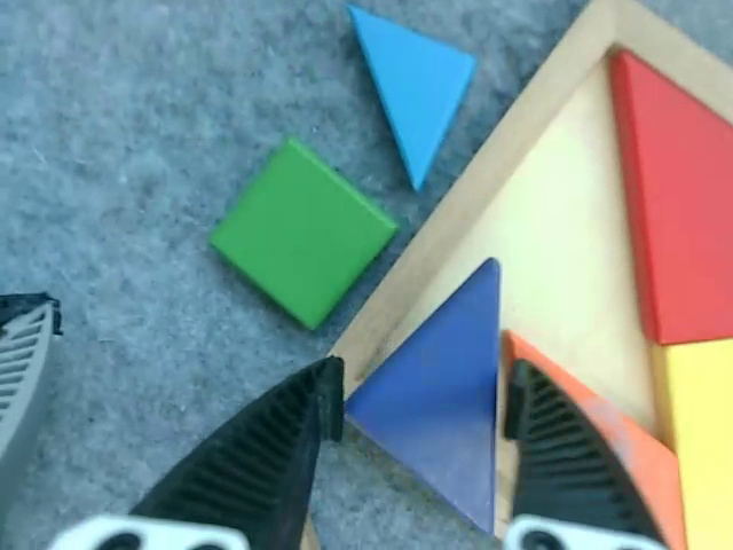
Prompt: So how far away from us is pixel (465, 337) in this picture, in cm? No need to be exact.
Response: 12 cm

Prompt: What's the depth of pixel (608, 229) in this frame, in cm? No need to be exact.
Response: 13 cm

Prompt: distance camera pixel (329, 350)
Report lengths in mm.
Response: 140 mm

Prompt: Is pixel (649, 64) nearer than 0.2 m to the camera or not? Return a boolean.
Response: true

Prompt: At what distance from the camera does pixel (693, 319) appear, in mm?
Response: 120 mm

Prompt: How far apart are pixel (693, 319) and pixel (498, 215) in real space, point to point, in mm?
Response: 50 mm

